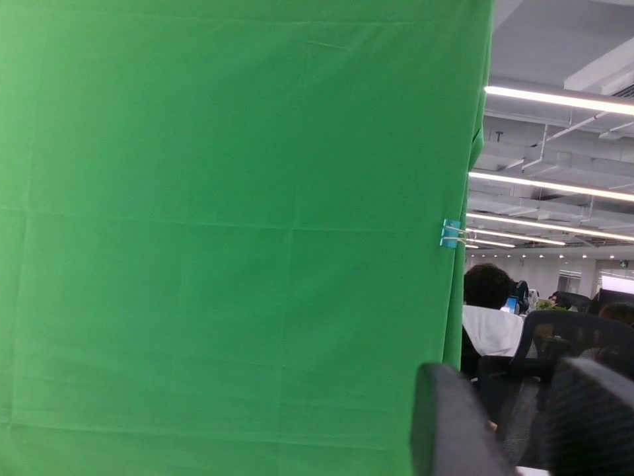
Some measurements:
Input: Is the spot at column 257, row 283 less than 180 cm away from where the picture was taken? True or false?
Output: true
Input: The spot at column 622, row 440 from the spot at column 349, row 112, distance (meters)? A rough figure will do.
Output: 0.69
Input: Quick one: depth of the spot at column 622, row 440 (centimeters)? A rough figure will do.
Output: 9
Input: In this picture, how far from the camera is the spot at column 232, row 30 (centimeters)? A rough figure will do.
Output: 75
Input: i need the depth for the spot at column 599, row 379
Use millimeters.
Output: 101
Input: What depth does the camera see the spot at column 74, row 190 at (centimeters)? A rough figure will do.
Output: 73
